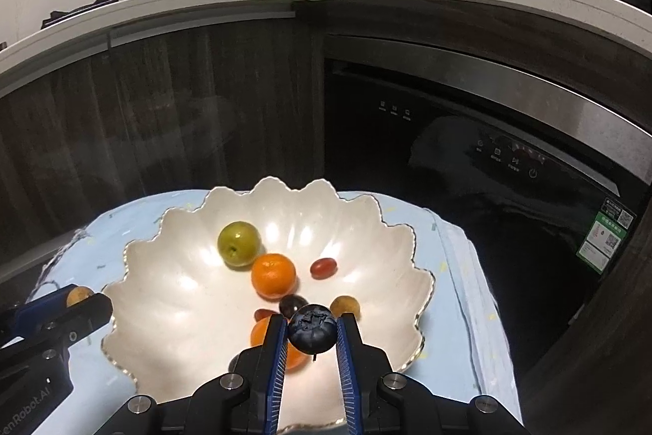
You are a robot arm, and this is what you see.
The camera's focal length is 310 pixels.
Q: For a two-finger grasp, how wide is the dark blueberry near <313, 327>? [metres]
A: 0.019
Q: What's the depth of the dark blueberry near <313, 327> in this frame? [metres]
A: 0.110
